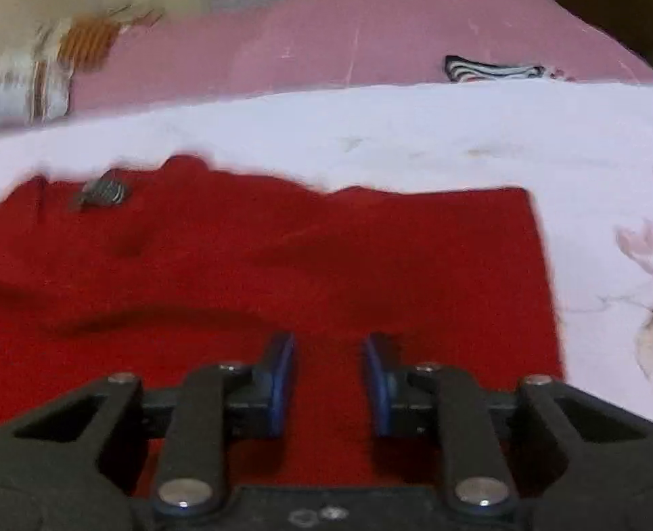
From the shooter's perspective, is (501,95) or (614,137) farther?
(501,95)

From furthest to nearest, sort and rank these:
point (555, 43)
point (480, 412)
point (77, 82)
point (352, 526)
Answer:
1. point (77, 82)
2. point (555, 43)
3. point (480, 412)
4. point (352, 526)

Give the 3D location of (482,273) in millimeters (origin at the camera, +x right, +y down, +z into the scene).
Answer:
(58, 4, 183)

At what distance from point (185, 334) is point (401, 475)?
94 millimetres

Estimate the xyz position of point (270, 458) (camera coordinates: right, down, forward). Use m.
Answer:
(-0.015, 0.051, 0.126)

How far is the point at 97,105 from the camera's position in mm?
1185

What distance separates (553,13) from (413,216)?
134.6 cm

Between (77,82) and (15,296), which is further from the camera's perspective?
(77,82)

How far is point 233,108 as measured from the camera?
342 mm

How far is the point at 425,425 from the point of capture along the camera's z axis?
97 millimetres

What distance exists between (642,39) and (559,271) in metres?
3.210

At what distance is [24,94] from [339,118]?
117.5cm

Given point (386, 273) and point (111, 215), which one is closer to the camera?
point (386, 273)

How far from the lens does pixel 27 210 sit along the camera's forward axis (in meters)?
0.273

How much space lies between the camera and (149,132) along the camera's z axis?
335mm

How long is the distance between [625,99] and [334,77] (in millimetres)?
721

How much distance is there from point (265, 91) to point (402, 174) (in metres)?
0.772

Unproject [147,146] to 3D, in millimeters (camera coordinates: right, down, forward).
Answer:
(-120, -78, 318)

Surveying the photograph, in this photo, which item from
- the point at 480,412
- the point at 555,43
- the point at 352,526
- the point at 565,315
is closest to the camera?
the point at 352,526

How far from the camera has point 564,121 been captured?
279 millimetres

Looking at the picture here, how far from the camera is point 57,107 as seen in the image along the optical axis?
1.129 meters

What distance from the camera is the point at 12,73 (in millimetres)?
1117

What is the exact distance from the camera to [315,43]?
43.72 inches
